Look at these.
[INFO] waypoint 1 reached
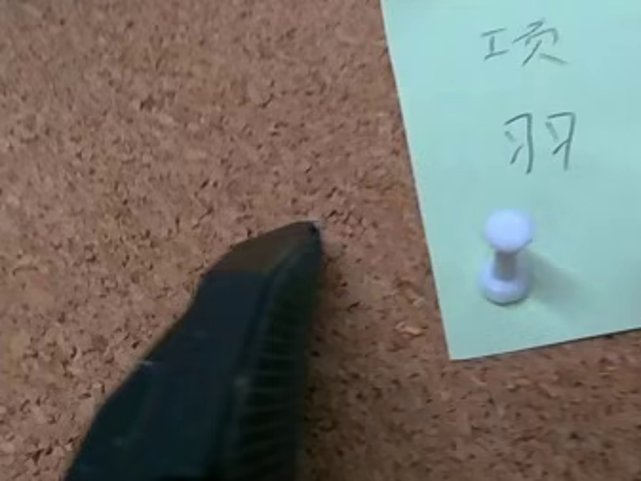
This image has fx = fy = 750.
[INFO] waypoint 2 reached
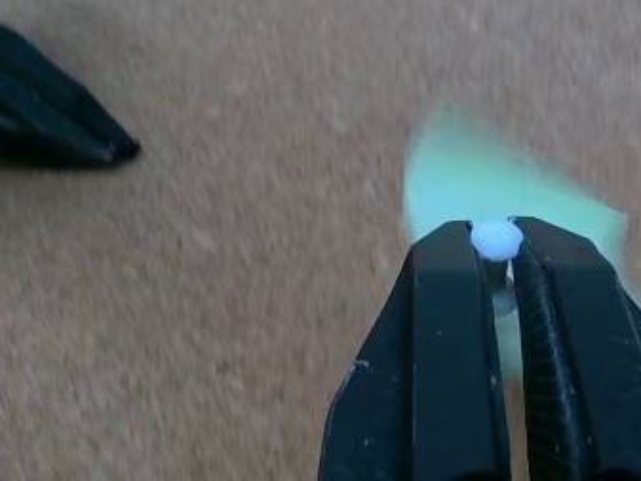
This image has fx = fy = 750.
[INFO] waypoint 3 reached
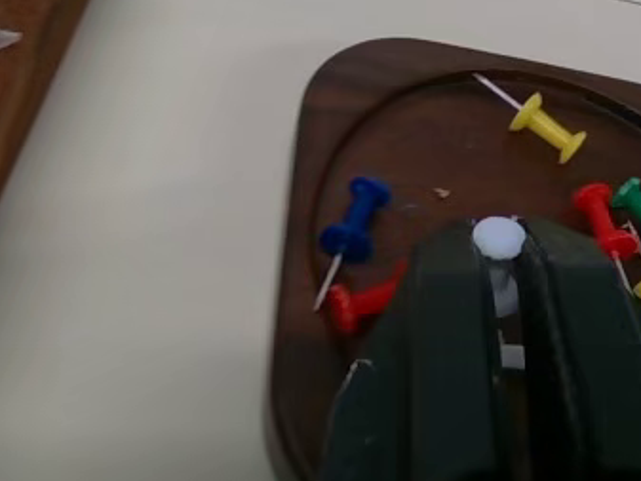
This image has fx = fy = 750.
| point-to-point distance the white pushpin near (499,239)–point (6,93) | 3 inches |
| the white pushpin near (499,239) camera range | 4 inches |
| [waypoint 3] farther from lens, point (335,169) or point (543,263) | point (335,169) |
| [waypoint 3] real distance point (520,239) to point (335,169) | 2 inches |
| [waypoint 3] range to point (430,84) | 6 inches |
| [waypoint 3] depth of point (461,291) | 3 inches |
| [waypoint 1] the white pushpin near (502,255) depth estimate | 4 inches |
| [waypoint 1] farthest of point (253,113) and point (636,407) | point (253,113) |
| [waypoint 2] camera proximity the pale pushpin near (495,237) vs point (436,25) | the pale pushpin near (495,237) |
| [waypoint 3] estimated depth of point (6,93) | 5 inches |
